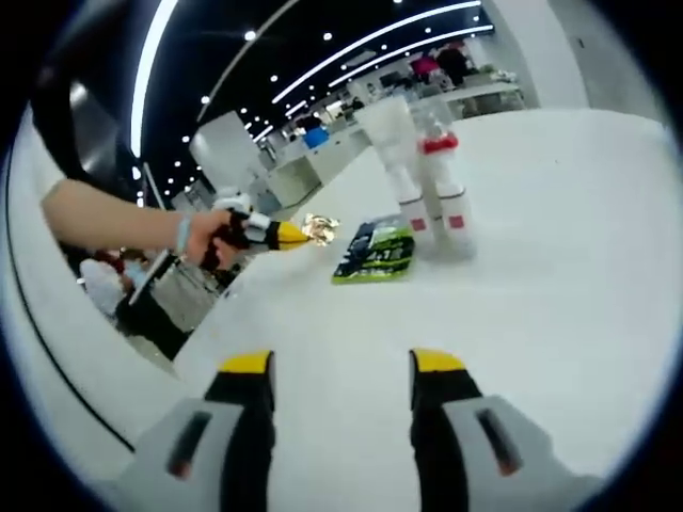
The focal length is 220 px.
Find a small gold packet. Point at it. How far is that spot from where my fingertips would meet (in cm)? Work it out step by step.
Where the fingertips would meet: pixel (362, 345), depth ≈ 12.8 cm
Small gold packet: pixel (318, 228), depth ≈ 36.0 cm
Forward = object depth - fingertip depth = 36.0 - 12.8 = 23.2 cm
Right of the fingertips ≈ -5.1 cm
Down from the fingertips ≈ -9.6 cm
Straight-line distance = √(forward² + right² + down²) = √(23.2² + (-5.1)² + (-9.6)²) = 25.6 cm
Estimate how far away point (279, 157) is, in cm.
332.8
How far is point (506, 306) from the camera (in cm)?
15.8
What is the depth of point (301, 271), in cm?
39.1
